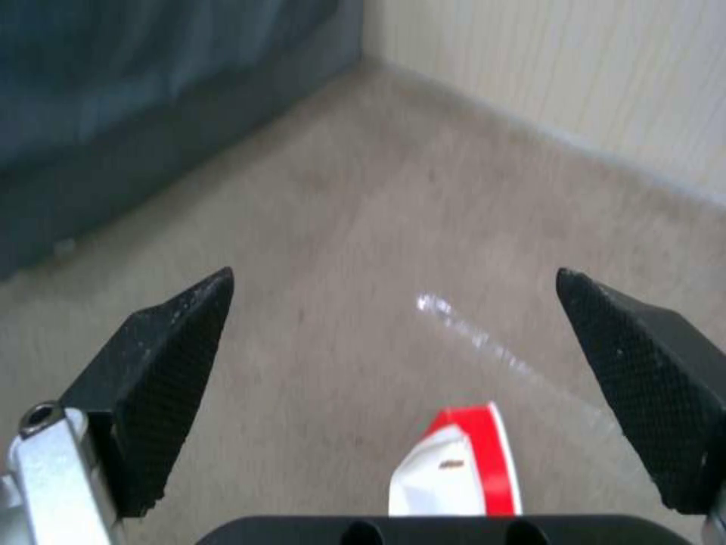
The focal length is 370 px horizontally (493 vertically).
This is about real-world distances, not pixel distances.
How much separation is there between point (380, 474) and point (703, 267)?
1.641ft

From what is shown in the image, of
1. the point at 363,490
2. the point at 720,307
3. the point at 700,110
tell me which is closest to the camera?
the point at 363,490

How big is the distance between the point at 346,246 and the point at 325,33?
0.404m

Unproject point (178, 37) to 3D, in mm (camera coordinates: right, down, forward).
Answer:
(-236, -225, 465)

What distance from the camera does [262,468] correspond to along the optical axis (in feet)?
1.132

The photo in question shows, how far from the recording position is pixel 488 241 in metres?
0.512

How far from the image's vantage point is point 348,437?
1.172 feet

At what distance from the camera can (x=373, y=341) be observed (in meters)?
0.418

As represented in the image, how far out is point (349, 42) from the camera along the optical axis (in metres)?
0.831

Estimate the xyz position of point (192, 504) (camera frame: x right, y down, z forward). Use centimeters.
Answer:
(-15.2, 15.5, 32.7)

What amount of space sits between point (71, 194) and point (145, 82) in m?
0.144

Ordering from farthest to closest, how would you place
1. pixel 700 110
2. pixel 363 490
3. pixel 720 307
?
pixel 700 110
pixel 720 307
pixel 363 490

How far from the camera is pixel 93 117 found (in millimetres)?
412

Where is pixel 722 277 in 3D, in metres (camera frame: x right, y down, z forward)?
(0.484, 0.004, 0.487)

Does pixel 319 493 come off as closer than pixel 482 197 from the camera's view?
Yes

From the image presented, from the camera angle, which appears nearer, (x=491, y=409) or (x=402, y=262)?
(x=491, y=409)

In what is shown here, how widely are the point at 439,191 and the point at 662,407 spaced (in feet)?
1.678

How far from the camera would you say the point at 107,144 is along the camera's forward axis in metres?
0.448

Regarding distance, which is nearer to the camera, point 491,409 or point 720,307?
point 491,409

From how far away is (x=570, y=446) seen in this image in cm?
35.7

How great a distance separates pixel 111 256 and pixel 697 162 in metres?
0.904

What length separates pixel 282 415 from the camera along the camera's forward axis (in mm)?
372

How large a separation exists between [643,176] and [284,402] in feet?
2.110
